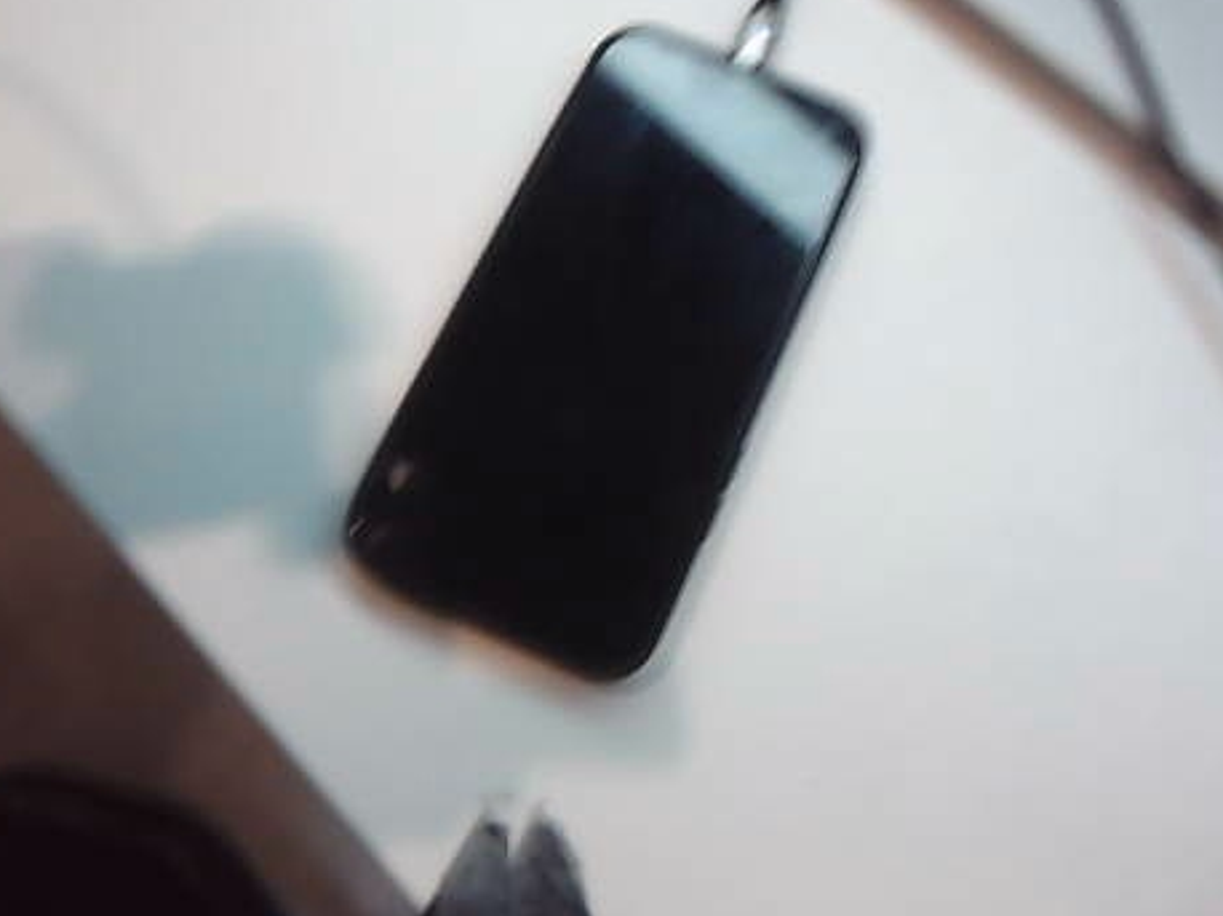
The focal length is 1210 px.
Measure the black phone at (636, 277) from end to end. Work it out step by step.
True size ~ 16.5 cm
Opposite edges: (479, 626), (731, 66)
Apparent size = sqrt((731 - 479)**2 + (626 - 66)**2) = 614 px
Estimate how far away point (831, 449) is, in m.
0.308
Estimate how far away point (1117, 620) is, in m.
0.295
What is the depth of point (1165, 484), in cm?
30.6
